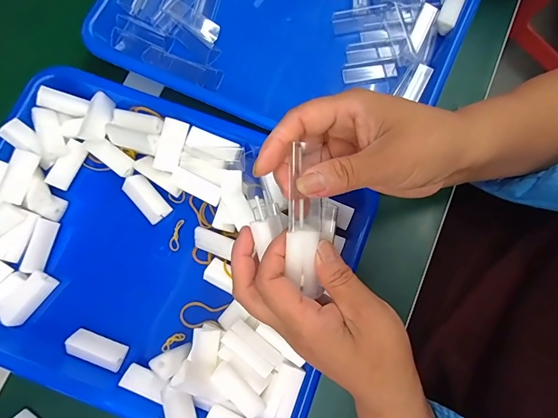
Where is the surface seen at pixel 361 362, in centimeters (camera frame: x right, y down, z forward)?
(4.7, 8.7, 20.0)

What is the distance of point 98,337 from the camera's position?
0.32m

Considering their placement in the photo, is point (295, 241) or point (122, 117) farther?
point (122, 117)

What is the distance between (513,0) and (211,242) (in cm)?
40.3

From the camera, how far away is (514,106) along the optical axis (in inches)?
9.45

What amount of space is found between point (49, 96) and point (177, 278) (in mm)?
197

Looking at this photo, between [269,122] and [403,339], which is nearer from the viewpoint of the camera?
[403,339]

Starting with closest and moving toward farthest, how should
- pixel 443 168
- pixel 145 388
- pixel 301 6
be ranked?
1. pixel 443 168
2. pixel 145 388
3. pixel 301 6

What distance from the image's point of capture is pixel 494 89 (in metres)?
1.16

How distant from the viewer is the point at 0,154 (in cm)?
33.6

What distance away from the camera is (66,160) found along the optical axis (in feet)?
1.14

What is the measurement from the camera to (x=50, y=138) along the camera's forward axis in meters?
0.34

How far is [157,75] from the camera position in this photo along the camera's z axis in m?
0.35

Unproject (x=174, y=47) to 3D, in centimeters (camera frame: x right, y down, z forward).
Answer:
(-10.2, -16.1, 37.1)

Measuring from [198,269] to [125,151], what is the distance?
4.94 inches

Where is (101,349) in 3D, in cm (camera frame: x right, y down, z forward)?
(-14.3, 11.5, 31.2)

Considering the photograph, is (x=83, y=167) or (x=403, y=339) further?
(x=83, y=167)

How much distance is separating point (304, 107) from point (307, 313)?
0.12 m

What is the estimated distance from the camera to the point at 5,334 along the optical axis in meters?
0.32

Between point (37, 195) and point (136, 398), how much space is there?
0.619ft

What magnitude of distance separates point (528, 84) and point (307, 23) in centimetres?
22.4

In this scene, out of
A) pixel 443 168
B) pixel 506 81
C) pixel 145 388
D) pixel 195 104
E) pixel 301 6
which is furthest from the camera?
pixel 506 81

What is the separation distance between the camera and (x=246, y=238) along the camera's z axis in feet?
0.81
